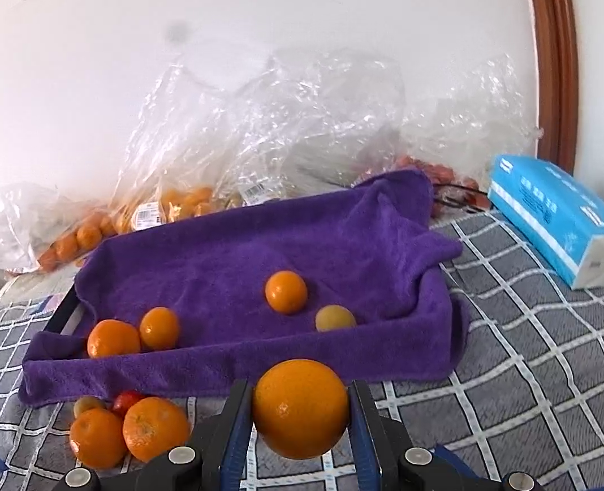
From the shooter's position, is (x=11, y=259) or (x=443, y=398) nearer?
(x=443, y=398)

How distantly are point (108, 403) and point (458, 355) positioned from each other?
247mm

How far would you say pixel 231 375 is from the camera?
20.0 cm

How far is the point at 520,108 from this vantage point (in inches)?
14.49

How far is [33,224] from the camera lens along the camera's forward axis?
365 millimetres

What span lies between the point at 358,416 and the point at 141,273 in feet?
1.081

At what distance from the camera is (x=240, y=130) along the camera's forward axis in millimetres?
431

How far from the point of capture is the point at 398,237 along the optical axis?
28.7 cm

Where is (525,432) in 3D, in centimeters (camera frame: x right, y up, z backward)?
(12.3, -9.5, -13.9)

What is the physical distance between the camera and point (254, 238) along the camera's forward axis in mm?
370

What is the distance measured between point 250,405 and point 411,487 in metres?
0.057

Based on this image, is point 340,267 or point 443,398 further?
point 340,267

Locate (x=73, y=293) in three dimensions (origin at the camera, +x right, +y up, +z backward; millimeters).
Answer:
(-234, -40, -299)

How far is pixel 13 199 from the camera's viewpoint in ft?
1.091

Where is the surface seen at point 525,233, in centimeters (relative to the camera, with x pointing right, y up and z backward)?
(21.4, 1.9, -28.7)

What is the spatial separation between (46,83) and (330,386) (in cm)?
63.7

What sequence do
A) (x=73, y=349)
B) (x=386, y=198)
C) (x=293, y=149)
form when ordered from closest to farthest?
(x=73, y=349), (x=386, y=198), (x=293, y=149)

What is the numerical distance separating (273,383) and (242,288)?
0.200 meters

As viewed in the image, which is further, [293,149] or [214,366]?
[293,149]

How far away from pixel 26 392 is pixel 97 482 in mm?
256

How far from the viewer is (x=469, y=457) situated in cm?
14.0

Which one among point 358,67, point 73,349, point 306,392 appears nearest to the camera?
point 306,392

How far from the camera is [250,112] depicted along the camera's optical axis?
16.61 inches
